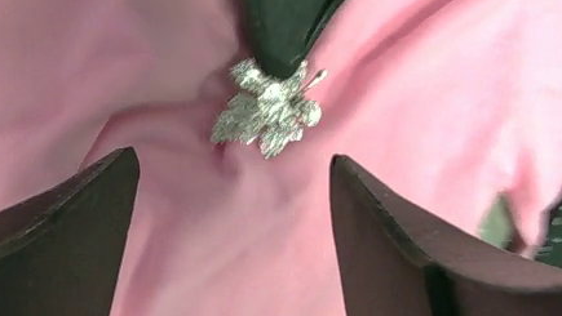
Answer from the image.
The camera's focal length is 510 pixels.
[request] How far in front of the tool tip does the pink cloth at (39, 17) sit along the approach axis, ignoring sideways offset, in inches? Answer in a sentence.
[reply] Only counting the approach direction, the pink cloth at (39, 17) is forward of the fingertip plane by 1.4 inches.
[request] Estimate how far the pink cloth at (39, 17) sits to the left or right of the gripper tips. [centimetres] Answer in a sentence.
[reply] The side-to-side move that centers the gripper on the pink cloth at (39, 17) is 5.9 centimetres to the left.
